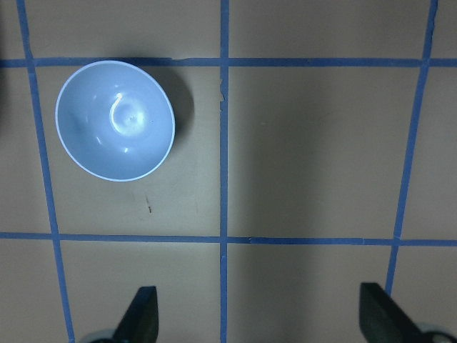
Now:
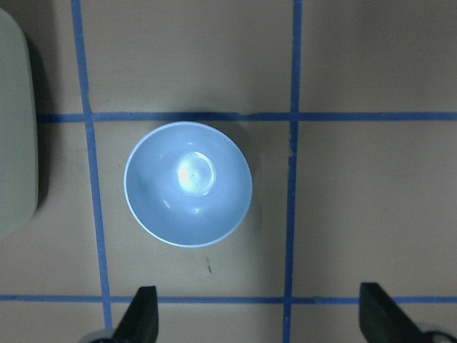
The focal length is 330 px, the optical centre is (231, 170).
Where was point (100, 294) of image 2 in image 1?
[49, 231]
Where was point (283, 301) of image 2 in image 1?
[220, 240]
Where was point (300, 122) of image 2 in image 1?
[230, 67]
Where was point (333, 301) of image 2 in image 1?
[267, 241]
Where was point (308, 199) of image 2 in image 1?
[239, 142]
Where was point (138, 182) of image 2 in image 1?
[73, 121]
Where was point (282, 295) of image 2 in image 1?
[218, 235]
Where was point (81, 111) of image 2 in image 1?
[23, 57]
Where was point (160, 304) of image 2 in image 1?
[104, 242]
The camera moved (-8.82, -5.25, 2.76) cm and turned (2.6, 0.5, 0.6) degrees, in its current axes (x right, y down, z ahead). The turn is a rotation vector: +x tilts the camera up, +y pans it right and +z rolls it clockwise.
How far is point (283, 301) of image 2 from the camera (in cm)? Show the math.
Match in image 1: (220, 240)
Lens distortion: small
Without the rotation = (220, 240) rotated by (-2.6, -0.5, -0.6) degrees = (218, 256)
Shift in x = 218 − 283 = -65 px
Pixels from centre = 218 − 231 = -13 px
Depth = (focal length × move right − pixels from centre × move ahead) ÷ shift = (330 × (-8.82) − (-13) × 2.76) ÷ (-65) = (-2910.6 − (-35.88)) ÷ (-65) = -2874.72 ÷ (-65) = 44.2 cm
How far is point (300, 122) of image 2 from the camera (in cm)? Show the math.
Match in image 1: (230, 67)
Lens distortion: small
Without the rotation = (230, 67) rotated by (-2.6, -0.5, -0.6) degrees = (226, 83)
Shift in x = 226 − 300 = -74 px
Pixels from centre = 226 − 231 = -5 px
Depth = (focal length × move right − pixels from centre × move ahead) ÷ shift = (330 × (-8.82) − (-5) × 2.76) ÷ (-74) = (-2910.6 − (-13.8)) ÷ (-74) = -2896.8 ÷ (-74) = 39.1 cm
